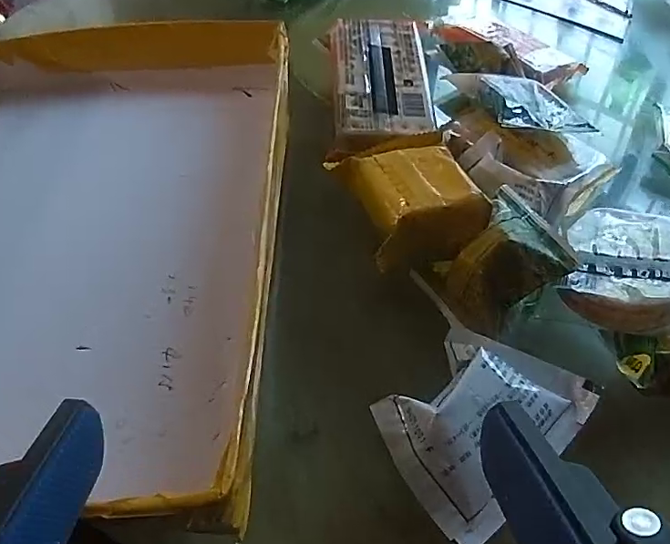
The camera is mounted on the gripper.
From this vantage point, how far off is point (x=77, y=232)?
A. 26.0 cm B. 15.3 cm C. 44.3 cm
A.
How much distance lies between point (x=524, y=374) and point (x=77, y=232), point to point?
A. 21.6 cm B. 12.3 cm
A.
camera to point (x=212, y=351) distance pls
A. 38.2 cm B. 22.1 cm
B.
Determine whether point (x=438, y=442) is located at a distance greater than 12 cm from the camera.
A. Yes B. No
A.
